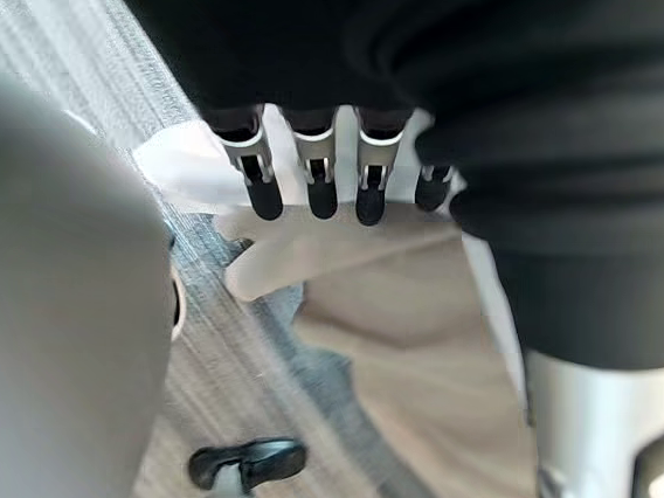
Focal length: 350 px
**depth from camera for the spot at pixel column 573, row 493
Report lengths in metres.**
0.069 metres or so.

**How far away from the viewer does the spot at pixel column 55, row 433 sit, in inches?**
I'd say 4.8 inches.

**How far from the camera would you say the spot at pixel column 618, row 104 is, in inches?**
It's roughly 1.8 inches from the lens.

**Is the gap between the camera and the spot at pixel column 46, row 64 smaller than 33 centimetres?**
no

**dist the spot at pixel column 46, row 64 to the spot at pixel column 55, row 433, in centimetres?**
Approximately 58.4 centimetres.

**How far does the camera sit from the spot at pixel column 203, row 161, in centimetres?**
The spot at pixel column 203, row 161 sits about 17.4 centimetres away.

